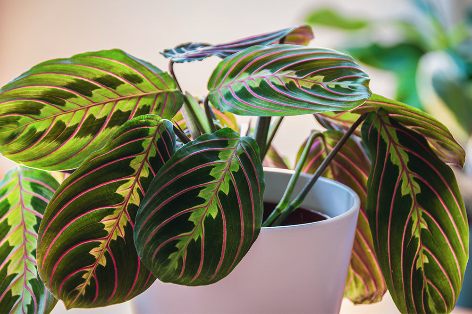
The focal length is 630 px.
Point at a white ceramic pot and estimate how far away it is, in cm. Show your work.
Position in the image: (279, 262)
Opposite edges: (135, 311), (356, 219)
Size in the image = √((356 − 135)² + (311 − 219)²) = 239 px
True size ≈ 12.7 cm
Distance from the camera = focal length × true size / size in the image = 630 × 12.7 / 239 = 33.5 cm
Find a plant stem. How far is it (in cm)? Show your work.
Position in the image: (318, 172)
Opposite edges: (276, 225), (365, 113)
Size in the image = √((365 − 276)² + (225 − 113)²) = 143 px
True size ≈ 8.7 cm
Distance from the camera = focal length × true size / size in the image = 630 × 8.7 / 143 = 38.3 cm
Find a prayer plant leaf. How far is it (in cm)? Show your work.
Position in the image: (414, 218)
Opposite edges: (381, 109), (438, 311)
Size in the image = √((438 − 381)² + (311 − 109)²) = 210 px
True size ≈ 11.8 cm
Distance from the camera = focal length × true size / size in the image = 630 × 11.8 / 210 = 35.4 cm
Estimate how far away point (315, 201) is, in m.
0.42
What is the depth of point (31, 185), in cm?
36.5
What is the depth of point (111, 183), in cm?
31.1
